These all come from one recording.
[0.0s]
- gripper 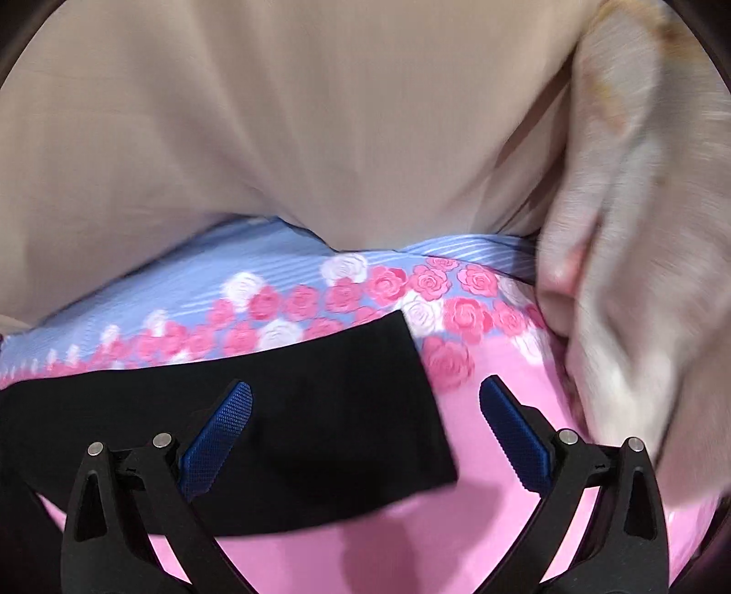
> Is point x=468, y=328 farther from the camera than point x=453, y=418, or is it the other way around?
point x=468, y=328
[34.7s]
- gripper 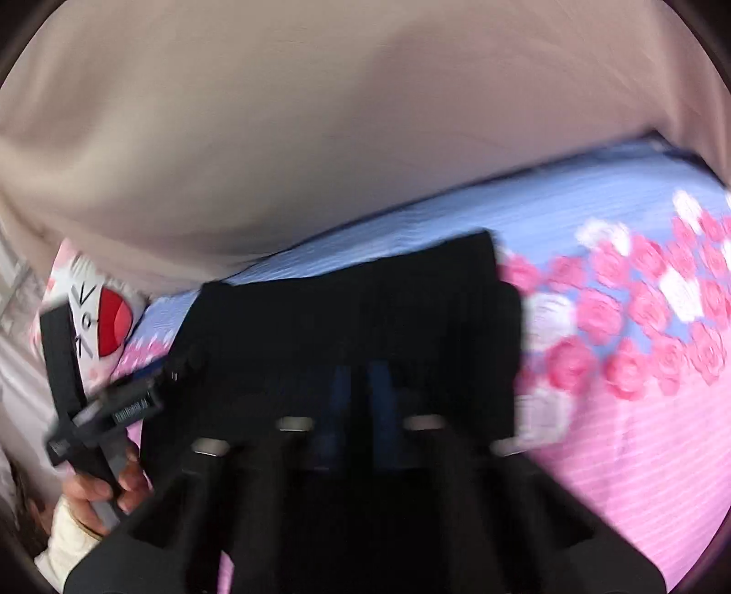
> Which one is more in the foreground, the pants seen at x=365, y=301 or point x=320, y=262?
pants seen at x=365, y=301
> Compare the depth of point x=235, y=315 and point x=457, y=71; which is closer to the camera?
point x=457, y=71
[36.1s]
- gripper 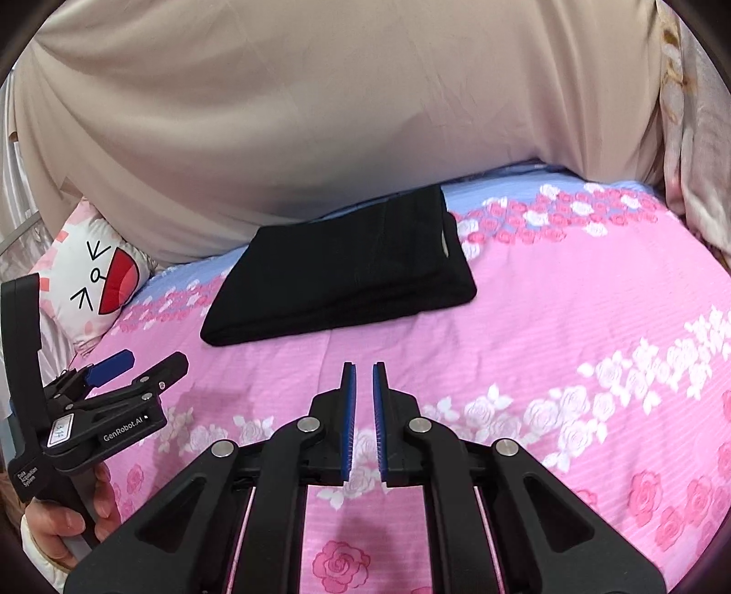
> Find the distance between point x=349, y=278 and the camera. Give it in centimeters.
25.8
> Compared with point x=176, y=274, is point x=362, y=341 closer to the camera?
Yes.
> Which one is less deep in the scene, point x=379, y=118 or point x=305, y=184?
point x=379, y=118
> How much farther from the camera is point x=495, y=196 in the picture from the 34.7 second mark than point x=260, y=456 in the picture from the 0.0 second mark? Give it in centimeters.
6.0
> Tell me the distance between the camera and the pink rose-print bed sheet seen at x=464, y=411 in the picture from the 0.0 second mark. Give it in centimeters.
16.0
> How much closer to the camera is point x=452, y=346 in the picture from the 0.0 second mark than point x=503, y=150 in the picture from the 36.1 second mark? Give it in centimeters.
16.9
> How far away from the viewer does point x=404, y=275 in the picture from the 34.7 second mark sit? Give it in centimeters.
18.3
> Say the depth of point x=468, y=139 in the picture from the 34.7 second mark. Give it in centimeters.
16.4
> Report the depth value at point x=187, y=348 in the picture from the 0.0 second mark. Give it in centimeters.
21.1
